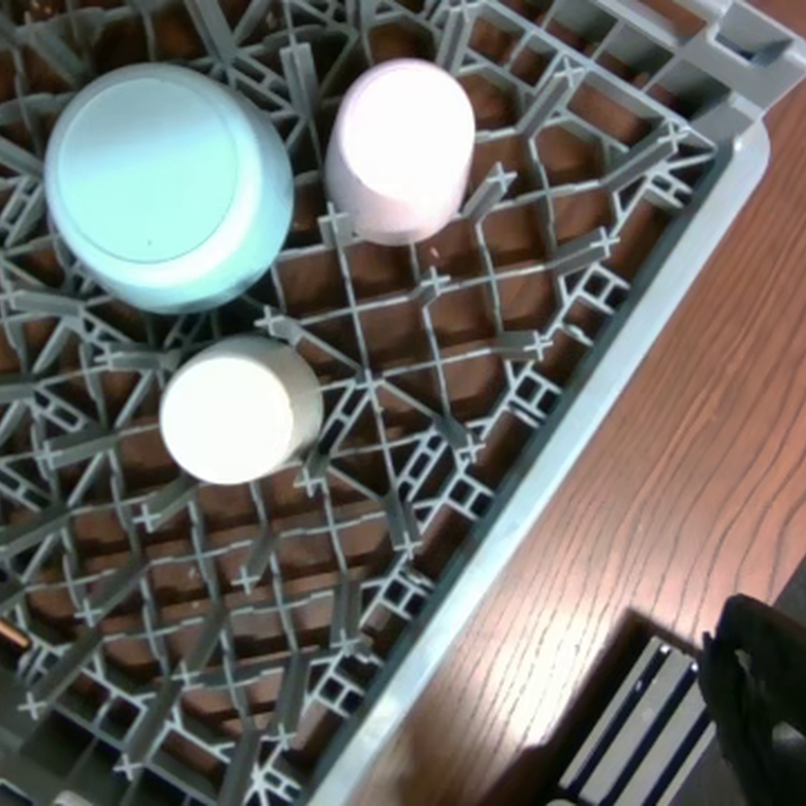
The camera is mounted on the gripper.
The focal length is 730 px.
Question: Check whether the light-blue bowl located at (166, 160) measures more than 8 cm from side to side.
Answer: Yes.

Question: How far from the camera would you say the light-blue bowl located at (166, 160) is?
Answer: 31.8 cm.

